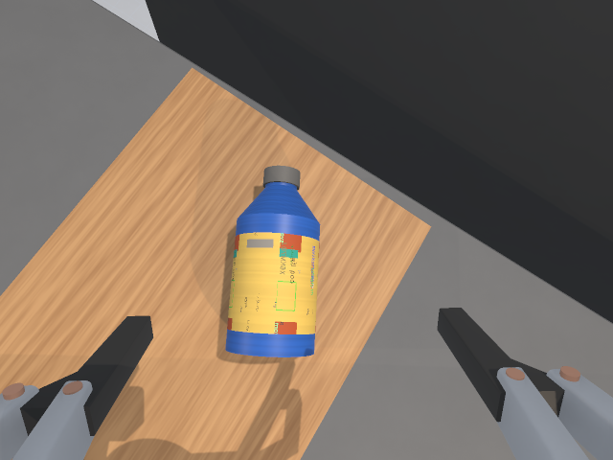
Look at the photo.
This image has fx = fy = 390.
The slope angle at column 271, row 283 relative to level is 7 degrees.
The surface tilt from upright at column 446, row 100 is 0 degrees.
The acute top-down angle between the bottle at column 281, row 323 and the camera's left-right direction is 87 degrees.
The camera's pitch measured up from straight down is 13 degrees.
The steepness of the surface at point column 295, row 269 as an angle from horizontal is 22 degrees.
